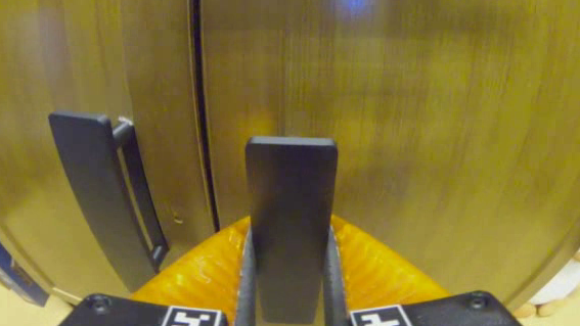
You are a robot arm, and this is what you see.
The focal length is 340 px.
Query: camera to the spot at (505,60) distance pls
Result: 118 millimeters
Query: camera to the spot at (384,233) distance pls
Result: 179 millimeters
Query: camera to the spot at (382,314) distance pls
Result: 74 millimeters
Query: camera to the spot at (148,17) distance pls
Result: 111 millimeters
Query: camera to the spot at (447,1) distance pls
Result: 105 millimeters
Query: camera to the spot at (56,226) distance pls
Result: 189 millimeters
